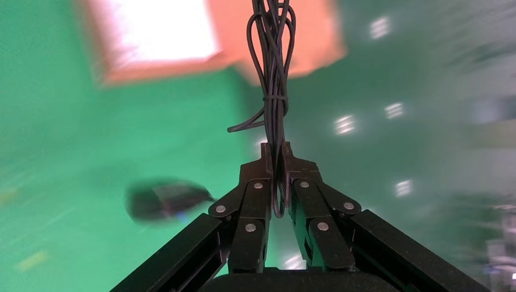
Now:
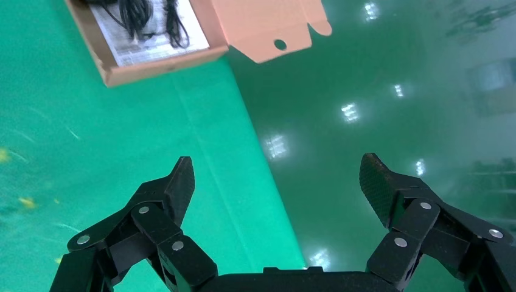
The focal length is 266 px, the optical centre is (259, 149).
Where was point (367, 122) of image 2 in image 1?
[359, 137]
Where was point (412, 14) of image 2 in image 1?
[419, 35]
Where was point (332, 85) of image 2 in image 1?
[330, 99]
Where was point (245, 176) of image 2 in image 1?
hidden
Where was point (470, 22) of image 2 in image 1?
[475, 54]
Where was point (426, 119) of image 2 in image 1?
[416, 141]
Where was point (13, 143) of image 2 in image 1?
[0, 131]
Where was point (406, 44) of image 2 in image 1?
[408, 65]
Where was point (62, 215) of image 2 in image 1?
[45, 208]
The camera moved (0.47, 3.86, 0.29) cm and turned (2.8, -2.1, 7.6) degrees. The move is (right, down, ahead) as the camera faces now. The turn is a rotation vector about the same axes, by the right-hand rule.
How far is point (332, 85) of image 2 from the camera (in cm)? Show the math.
Match in image 1: (330, 99)
Lens distortion: small
With the camera's turn undone = (330, 99) rotated by (-2.8, 2.1, -7.6) degrees = (333, 102)
Shift in y = 102 - 85 = 17 px
Pixels from centre = 102 - 149 = -47 px
Depth = (focal length * move down - pixels from centre * move ahead) / shift = (266 * 3.86 - (-47) * 0.29) / 17 = (1026.76 - (-13.63)) / 17 = 1040.39 / 17 = 61.2 cm
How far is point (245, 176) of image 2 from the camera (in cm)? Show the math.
Match in image 1: hidden, so can't triangulate
Depth by eye ≈ 46.0 cm
